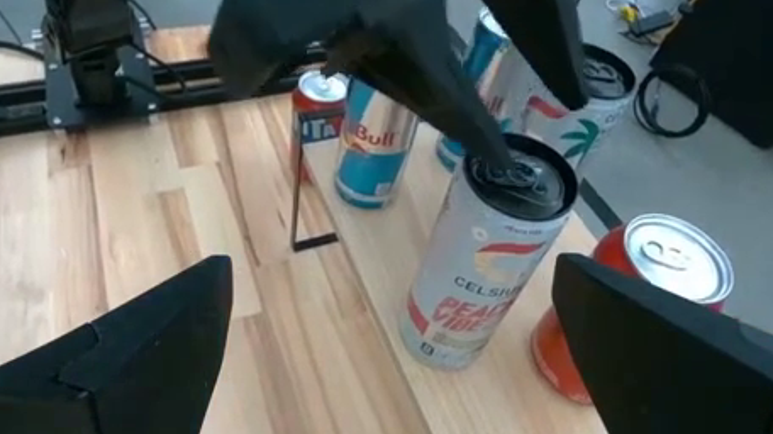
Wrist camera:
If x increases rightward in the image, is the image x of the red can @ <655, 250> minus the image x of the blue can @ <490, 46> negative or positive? positive
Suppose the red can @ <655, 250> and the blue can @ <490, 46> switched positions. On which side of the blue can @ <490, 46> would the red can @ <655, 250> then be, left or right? left
